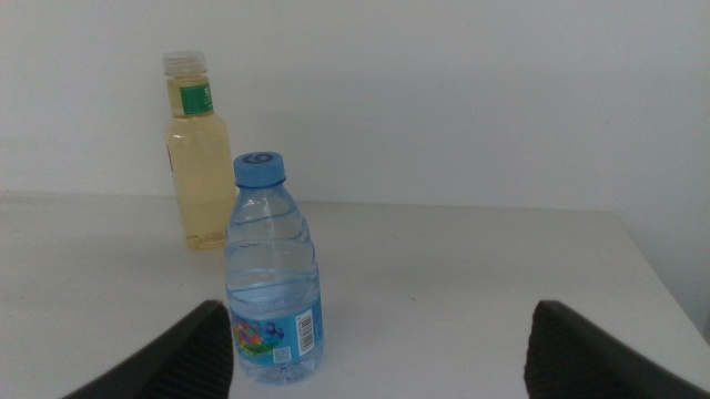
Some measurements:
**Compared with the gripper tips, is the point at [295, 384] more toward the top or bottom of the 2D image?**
The point at [295, 384] is nearer the bottom of the 2D image than the gripper tips.

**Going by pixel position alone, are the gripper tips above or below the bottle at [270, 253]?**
In the photo, the gripper tips are below the bottle at [270, 253].

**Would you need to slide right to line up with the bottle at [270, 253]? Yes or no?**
no

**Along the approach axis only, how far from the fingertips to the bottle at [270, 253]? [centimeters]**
18.8 centimeters more.

